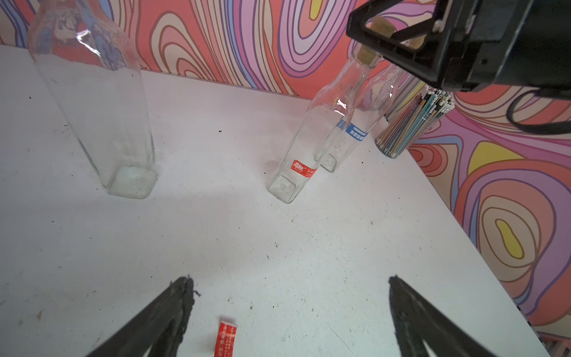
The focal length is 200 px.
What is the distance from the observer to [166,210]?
0.289m

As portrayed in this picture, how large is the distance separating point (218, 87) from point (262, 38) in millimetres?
151

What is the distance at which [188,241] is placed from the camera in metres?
0.277

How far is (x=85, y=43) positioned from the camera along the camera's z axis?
13.7cm

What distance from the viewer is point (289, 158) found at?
12.09 inches

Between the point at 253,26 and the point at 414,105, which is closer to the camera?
the point at 253,26

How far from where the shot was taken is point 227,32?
450 millimetres

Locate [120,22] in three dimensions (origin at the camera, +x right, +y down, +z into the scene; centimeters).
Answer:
(-31.9, -27.5, 38.2)

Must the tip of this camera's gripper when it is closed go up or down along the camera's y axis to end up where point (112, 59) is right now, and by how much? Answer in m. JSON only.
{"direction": "up", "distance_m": 0.133}

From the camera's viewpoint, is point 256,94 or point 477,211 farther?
point 477,211

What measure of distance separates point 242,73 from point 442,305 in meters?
0.652

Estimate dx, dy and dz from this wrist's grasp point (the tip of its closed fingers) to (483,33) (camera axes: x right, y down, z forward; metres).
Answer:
(0.112, -0.126, 0.018)

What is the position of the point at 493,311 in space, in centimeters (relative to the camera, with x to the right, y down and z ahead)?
(43.3, 26.8, 41.8)

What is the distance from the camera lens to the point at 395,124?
557 mm

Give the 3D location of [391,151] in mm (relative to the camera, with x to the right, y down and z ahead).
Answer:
(306, -64, 584)

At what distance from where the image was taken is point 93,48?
0.460ft

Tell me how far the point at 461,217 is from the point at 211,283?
0.717 metres

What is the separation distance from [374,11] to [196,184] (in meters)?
0.307

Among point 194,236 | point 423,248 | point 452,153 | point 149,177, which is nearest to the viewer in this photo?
point 194,236

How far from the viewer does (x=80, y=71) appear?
0.479ft

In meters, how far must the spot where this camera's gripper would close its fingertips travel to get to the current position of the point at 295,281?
0.227

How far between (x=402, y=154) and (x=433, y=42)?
0.568 metres

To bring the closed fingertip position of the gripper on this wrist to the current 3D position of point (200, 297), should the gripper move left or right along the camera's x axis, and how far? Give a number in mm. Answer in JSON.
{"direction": "left", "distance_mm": 106}

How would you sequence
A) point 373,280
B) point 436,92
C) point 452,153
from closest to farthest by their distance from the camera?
point 373,280, point 436,92, point 452,153

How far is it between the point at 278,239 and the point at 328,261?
93mm

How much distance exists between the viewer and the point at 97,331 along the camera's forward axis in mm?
201

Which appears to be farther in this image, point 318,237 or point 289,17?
point 289,17
